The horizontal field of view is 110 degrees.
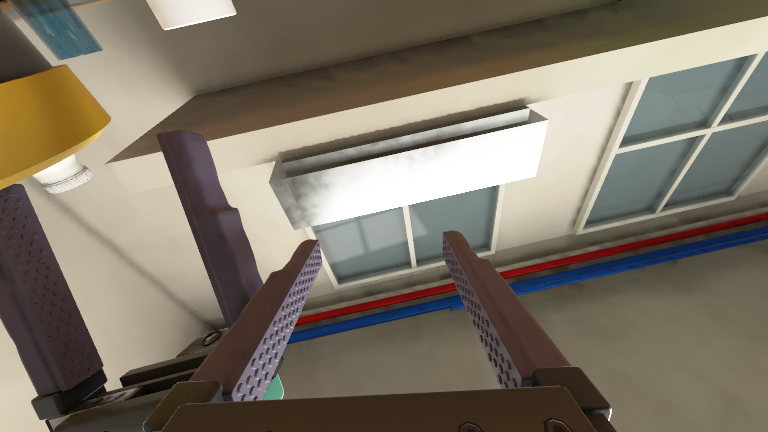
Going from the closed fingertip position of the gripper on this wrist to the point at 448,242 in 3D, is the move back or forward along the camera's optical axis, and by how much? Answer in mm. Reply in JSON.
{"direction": "back", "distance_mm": 19}

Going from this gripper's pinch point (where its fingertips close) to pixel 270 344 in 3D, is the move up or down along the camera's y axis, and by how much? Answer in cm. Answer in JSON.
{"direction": "down", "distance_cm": 2.5}

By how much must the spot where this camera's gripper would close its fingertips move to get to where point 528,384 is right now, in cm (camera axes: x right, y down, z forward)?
(3.9, 2.4, -9.8)

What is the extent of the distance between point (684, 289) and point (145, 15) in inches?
121.33

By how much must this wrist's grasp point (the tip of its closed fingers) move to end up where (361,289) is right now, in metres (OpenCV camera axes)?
(-0.156, 0.495, 1.722)

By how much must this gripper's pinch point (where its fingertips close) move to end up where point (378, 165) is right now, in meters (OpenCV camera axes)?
(-0.012, -0.141, 0.484)

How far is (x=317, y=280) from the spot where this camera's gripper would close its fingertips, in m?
1.70

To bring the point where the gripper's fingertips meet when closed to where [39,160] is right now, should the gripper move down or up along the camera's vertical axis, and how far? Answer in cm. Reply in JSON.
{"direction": "up", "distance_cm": 4.1}

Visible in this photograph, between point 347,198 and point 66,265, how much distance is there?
4.480 feet

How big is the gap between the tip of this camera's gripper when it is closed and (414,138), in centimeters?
52.2

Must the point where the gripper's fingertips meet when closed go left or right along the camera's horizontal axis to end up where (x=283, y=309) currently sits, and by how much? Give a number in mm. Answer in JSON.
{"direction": "left", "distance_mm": 37}

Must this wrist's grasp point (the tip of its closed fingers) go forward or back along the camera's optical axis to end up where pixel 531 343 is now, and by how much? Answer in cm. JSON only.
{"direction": "back", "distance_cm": 8.9}

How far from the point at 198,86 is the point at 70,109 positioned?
1095 millimetres

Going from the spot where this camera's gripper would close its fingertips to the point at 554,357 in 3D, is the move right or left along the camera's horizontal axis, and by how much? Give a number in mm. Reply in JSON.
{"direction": "right", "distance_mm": 48}

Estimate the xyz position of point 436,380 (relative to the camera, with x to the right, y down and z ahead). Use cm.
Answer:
(31.6, 98.9, 162.3)

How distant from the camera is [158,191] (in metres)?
1.21

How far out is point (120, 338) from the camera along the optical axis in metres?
1.30

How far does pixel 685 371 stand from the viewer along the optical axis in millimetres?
1459

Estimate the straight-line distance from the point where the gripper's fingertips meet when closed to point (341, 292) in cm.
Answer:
181.0

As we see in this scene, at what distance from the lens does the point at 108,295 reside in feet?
4.24
